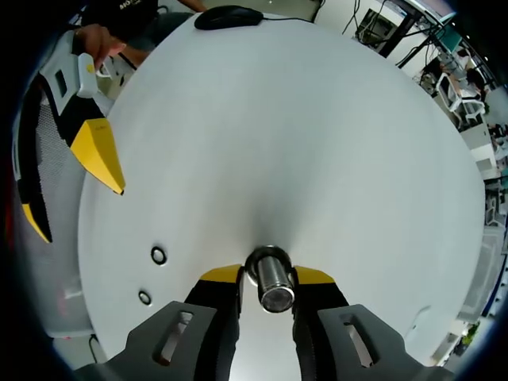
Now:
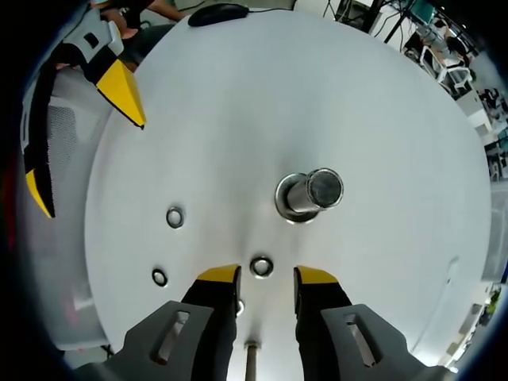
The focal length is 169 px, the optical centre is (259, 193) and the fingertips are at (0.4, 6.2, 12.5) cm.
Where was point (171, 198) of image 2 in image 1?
[156, 236]
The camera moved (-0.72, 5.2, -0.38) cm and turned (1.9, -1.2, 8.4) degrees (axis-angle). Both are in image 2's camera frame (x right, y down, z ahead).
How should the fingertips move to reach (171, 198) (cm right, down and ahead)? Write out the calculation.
Same point in image 1: (156, 236)
Lens distortion: too large to triangulate
Depth by eye ≈ 13.2 cm
Right of the camera ≈ -7.6 cm
Down from the camera ≈ 0.5 cm
From the fingertips = (right, down, depth) − fingertips = (-7.6, 0.5, 13.2) − (0.4, 6.2, 12.5) = (-8.0, -5.7, 0.7) cm
Between the fingers? no
